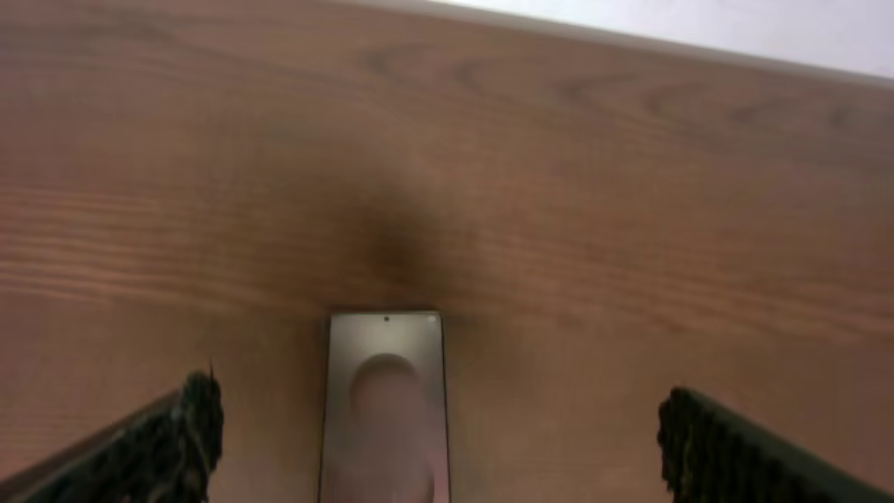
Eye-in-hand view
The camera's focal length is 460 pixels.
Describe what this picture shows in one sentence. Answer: A shiny, phone-like rectangular object lies on a brown wood-grain surface, with two dark gripper fingers at the lower left and right edges.
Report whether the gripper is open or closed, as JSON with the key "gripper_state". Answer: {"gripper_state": "open"}
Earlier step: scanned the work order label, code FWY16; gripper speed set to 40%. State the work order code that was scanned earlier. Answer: FWY16
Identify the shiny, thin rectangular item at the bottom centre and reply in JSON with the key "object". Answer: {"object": "flat, glossy item that looks like a phone"}
To center the gripper on the phone seen at [387, 405], go left or right? Answer: left
I need the approach-axis distance from the fingertips to the phone seen at [387, 405]. Answer: 145 millimetres
